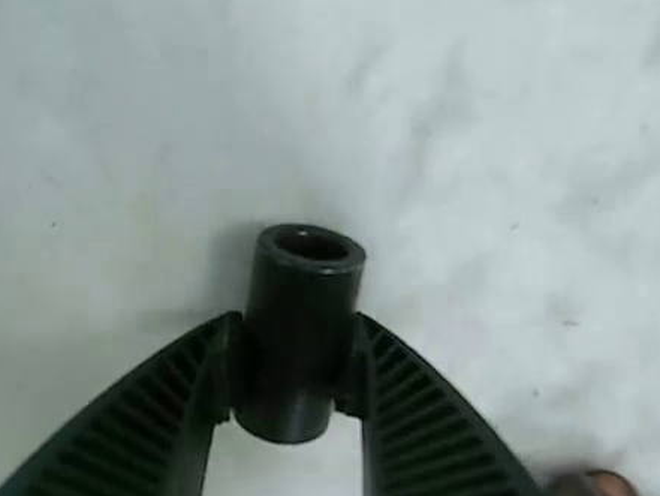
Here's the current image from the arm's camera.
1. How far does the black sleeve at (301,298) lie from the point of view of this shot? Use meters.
Depth: 0.122 m.
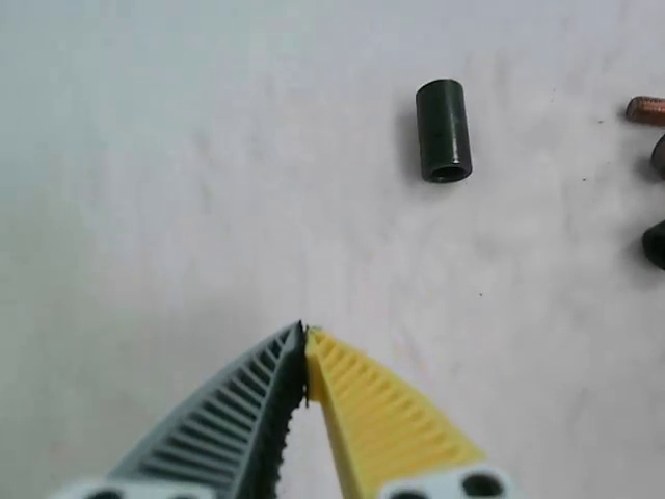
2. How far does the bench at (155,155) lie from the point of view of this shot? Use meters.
Depth: 0.183 m.
